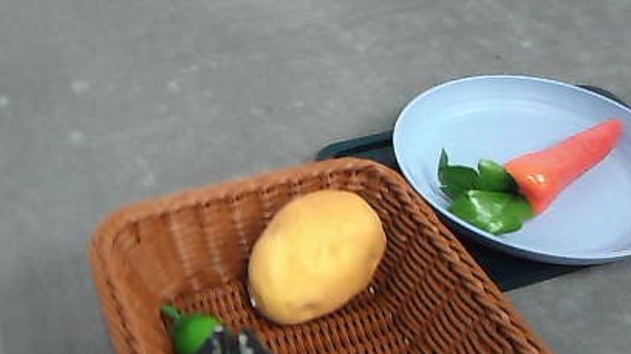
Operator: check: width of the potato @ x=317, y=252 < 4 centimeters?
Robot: no
